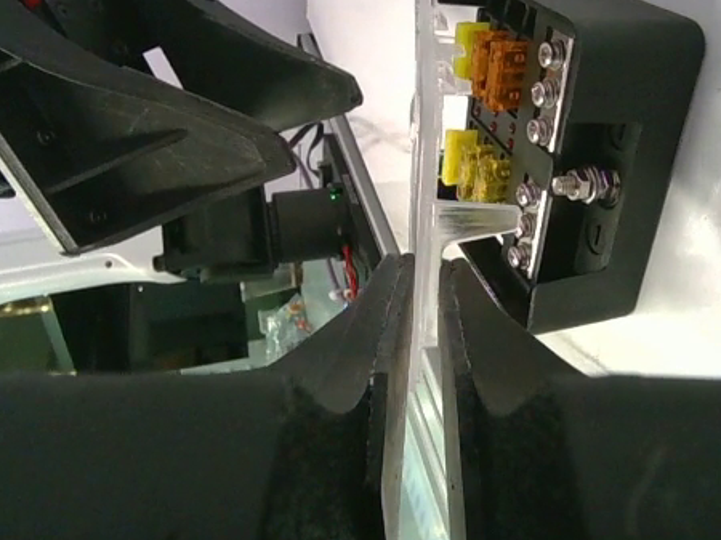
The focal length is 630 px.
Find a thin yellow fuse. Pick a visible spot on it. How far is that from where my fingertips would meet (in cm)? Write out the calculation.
Where the fingertips would meet: pixel (413, 269), depth ≈ 14.9 cm
Thin yellow fuse: pixel (459, 140), depth ≈ 20.1 cm
Forward = object depth − fingertip depth = 20.1 − 14.9 = 5.2 cm
Right of the fingertips ≈ 1.3 cm
Down from the fingertips ≈ -3.5 cm
Straight-line distance = √(forward² + right² + down²) = √(5.2² + 1.3² + (-3.5)²) = 6.4 cm
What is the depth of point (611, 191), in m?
0.159
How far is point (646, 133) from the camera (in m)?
0.148
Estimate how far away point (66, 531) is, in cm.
2.9
